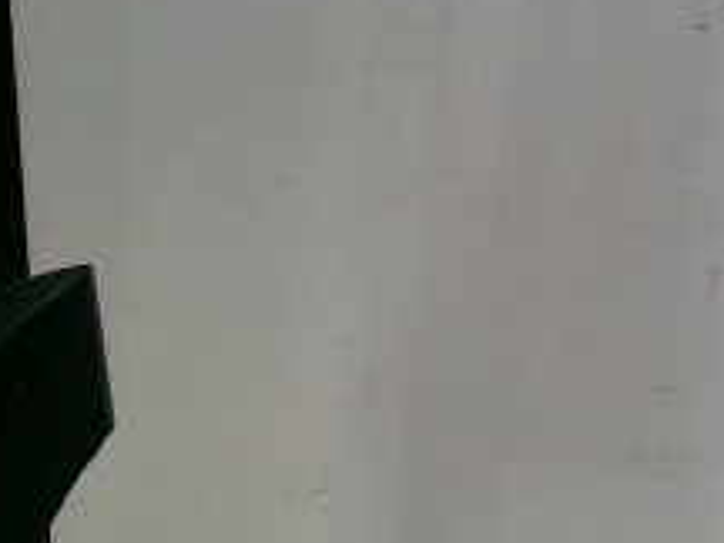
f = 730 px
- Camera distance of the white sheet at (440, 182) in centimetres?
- 24.3 cm
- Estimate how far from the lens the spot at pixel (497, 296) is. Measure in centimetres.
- 25.2 cm
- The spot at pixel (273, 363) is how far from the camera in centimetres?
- 25.8 cm
